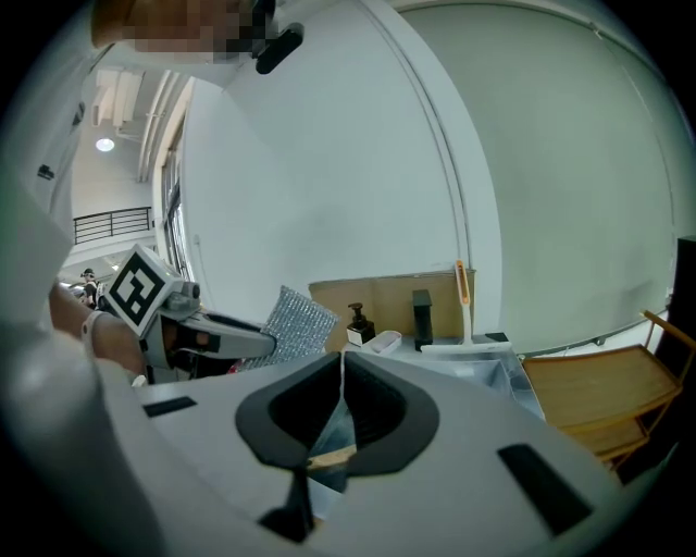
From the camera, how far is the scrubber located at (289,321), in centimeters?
Around 20cm

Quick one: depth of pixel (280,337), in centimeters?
Around 19cm

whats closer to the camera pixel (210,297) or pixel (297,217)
Pixel (297,217)

